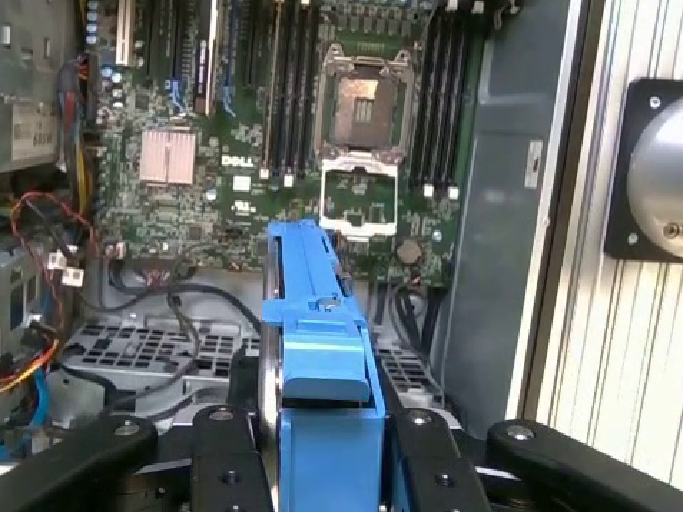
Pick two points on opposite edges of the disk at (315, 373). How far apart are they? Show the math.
Actual size ≈ 2.7 cm
Edges: (259, 373), (377, 373)
Size in the image = 377 - 259 = 118 px
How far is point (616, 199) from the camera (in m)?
0.509
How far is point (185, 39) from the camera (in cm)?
46.2
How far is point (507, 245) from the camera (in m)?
0.389
